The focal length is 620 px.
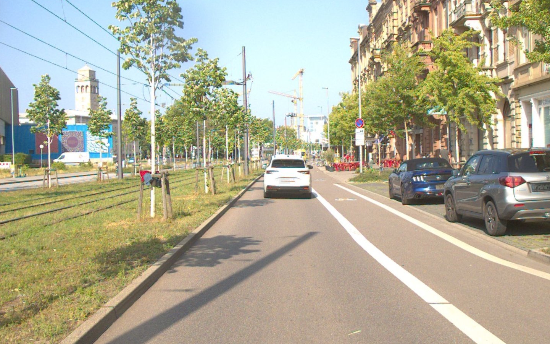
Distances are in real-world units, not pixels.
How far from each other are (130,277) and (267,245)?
11.9 ft

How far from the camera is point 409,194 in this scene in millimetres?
19333

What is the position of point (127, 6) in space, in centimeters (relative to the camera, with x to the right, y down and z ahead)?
(-340, -363, 1421)

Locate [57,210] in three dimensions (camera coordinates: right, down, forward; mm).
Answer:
(-6498, 1075, 18576)

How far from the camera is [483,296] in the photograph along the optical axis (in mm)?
6951

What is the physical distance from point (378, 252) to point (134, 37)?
7.49 metres

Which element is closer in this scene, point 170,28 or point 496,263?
point 496,263

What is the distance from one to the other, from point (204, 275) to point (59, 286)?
179cm

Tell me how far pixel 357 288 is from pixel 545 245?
14.5ft

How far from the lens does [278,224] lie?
13.6m

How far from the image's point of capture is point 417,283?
25.2ft

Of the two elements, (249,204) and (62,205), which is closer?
(249,204)

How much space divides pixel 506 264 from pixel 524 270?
462 millimetres

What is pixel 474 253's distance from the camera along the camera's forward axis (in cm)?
997

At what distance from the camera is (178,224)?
1269 centimetres

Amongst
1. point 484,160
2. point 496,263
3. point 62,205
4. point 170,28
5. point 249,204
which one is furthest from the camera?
point 62,205

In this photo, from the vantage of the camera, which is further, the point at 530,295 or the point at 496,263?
the point at 496,263

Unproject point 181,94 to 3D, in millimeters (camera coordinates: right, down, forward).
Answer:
(-3593, -2847, 23783)

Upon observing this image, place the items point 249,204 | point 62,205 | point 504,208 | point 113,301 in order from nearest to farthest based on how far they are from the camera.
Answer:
point 113,301 → point 504,208 → point 249,204 → point 62,205

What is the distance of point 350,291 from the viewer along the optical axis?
23.5 ft

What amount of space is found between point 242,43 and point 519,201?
39.6 m

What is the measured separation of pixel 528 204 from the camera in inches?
421

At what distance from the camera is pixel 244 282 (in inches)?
302
